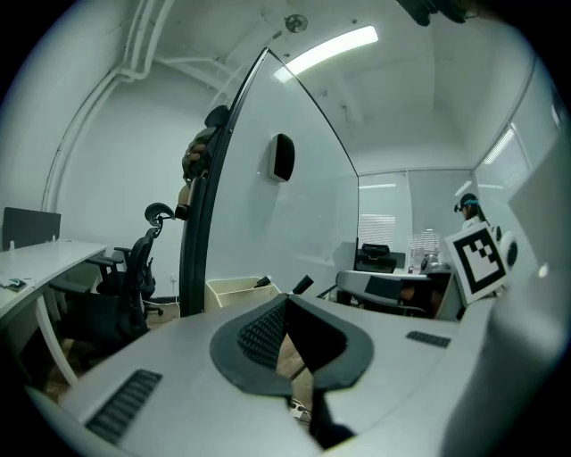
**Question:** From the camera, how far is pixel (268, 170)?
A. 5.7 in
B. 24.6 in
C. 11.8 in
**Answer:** C

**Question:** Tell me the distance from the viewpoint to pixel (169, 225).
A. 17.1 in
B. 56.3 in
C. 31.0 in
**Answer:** B

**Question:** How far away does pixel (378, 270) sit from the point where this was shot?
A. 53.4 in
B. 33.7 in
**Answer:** A

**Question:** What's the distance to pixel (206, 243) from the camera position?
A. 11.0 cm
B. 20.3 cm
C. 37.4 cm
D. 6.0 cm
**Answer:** B

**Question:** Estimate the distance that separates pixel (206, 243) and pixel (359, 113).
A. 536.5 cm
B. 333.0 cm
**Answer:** B

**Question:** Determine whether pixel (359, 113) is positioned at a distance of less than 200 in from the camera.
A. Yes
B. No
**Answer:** A

